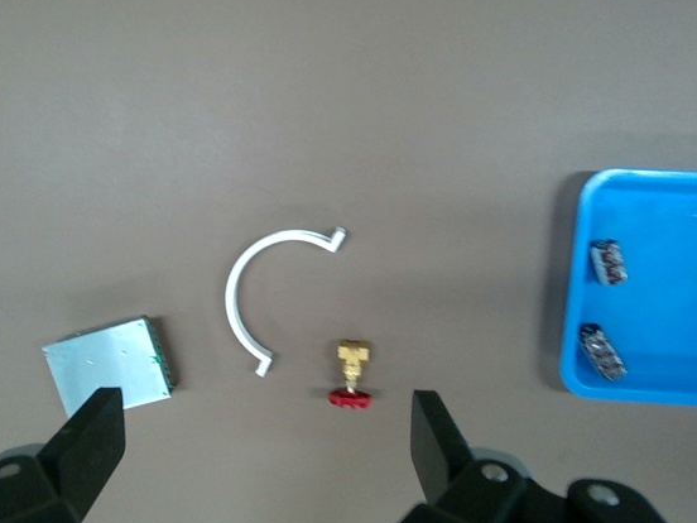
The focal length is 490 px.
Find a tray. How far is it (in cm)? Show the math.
Position in the image: (640, 207)
Edges: (629, 169), (629, 399)
Size in the image = 399 - 169 = 230 px
True size ~ 26.1 cm
Depth = focal length * true size / size in the image = 490 * 26.1 / 230 = 55.6 cm
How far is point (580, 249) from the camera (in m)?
0.535
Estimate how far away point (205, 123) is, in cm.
57.3
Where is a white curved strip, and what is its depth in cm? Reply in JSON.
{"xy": [332, 244], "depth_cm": 55.6}
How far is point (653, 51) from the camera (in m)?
0.538
